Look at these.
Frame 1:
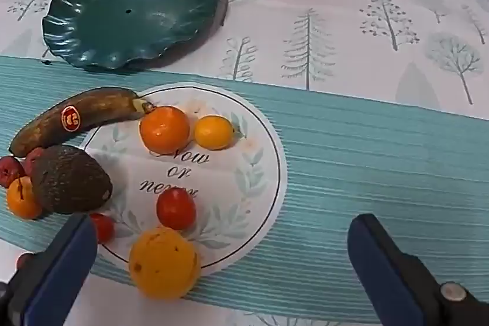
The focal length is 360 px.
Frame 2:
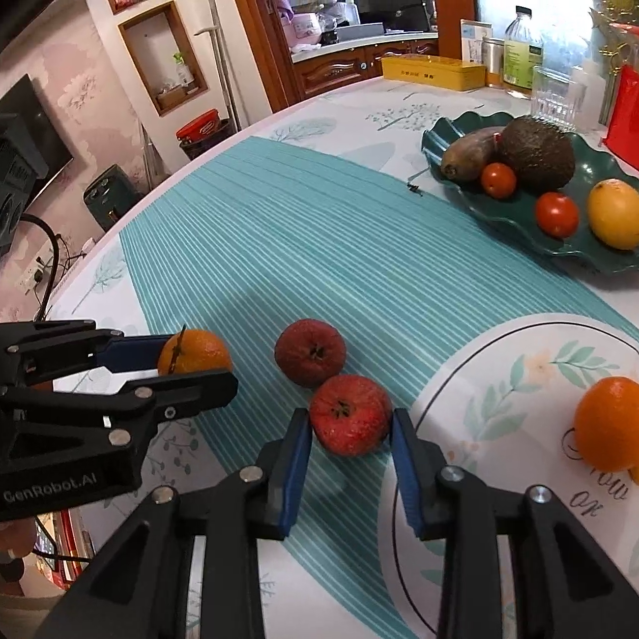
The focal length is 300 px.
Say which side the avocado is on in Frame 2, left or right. right
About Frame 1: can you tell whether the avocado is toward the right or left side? left
